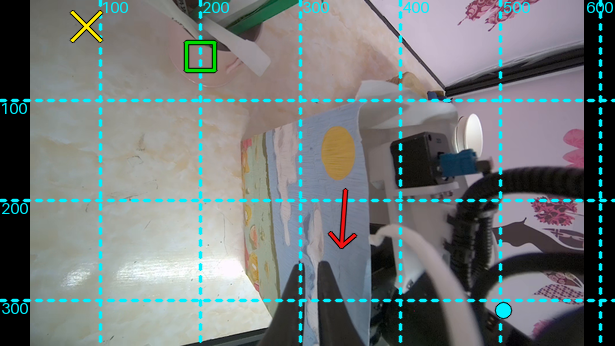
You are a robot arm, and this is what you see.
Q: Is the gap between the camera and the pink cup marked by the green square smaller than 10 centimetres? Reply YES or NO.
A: NO.
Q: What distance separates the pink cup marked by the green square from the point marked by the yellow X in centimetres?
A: 14.2
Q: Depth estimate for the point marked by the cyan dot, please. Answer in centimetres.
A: 55.4
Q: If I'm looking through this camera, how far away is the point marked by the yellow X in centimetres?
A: 22.0
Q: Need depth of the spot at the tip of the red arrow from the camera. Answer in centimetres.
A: 10.5
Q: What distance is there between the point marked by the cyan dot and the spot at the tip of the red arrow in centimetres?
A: 78.3
